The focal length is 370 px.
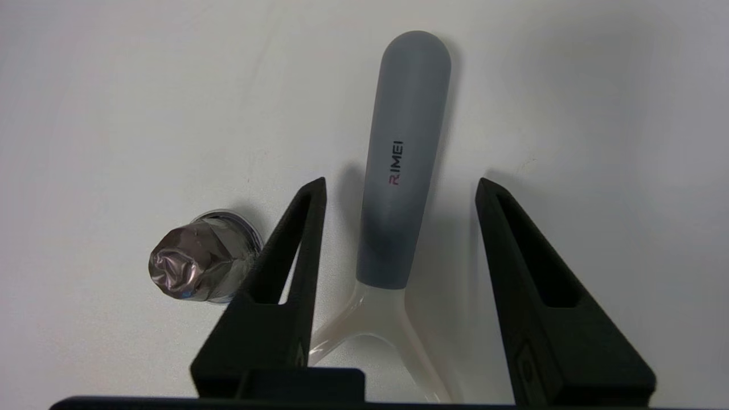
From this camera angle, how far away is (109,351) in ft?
0.66

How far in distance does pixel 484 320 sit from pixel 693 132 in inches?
5.14

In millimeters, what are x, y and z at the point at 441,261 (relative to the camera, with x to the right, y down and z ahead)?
(37, 27, 177)

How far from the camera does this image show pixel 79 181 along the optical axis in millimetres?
202

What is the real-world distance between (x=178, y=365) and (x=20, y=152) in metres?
0.15

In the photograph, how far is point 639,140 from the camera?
0.17 metres

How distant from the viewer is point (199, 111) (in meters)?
0.19

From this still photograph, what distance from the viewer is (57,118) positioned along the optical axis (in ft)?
0.67

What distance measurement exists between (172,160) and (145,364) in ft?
0.37

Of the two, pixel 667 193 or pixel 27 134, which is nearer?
pixel 667 193

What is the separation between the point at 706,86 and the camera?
17.0 centimetres

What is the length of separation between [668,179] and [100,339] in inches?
11.92

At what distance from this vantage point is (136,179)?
0.20 m

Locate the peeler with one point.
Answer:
(398, 171)

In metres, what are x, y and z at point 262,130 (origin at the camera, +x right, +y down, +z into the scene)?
(-0.052, -0.038, 0.188)

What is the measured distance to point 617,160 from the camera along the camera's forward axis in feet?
0.56
